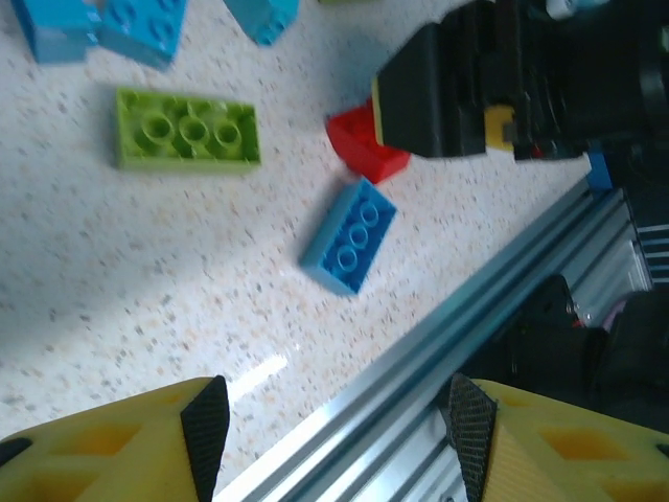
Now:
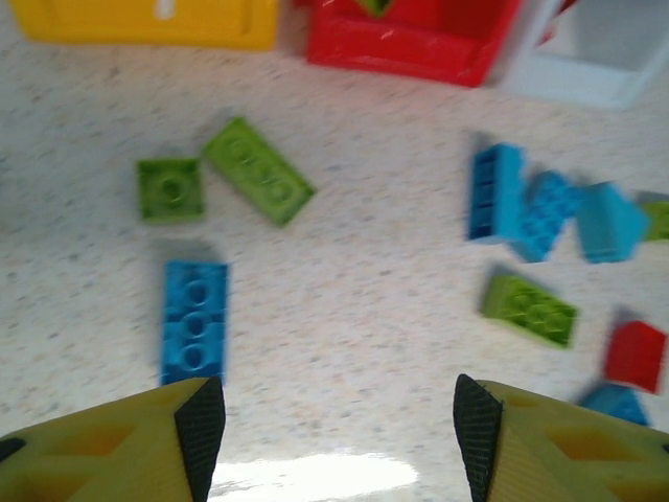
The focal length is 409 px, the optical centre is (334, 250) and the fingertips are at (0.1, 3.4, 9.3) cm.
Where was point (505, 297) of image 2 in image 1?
[141, 127]
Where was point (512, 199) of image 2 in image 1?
out of view
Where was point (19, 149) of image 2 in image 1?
out of view
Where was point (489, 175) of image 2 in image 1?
out of view
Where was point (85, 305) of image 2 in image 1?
out of view
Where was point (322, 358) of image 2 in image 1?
out of view
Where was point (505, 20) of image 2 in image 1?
out of view
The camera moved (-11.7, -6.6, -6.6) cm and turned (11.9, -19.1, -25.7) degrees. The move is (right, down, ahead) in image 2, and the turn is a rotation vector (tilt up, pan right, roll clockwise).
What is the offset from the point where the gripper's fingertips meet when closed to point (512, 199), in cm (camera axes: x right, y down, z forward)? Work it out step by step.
Same point in image 1: out of view, so can't triangulate
Depth by eye: about 26.3 cm
Right of the camera: about 11.6 cm
Down from the camera: about -3.3 cm
From the fingertips = (right, down, depth) - fingertips = (11.6, -3.3, 26.3) - (0.1, 3.4, 9.3) = (11.5, -6.7, 17.0) cm
Between the fingers? no
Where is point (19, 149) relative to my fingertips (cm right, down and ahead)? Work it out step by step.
Same point in image 1: out of view, so can't triangulate
Depth by eye: about 20.6 cm
Right of the camera: about -16.1 cm
Down from the camera: about -5.2 cm
From the fingertips = (right, down, depth) - fingertips = (-16.1, -5.2, 20.6) - (0.1, 3.4, 9.3) = (-16.2, -8.6, 11.3) cm
Between the fingers? no
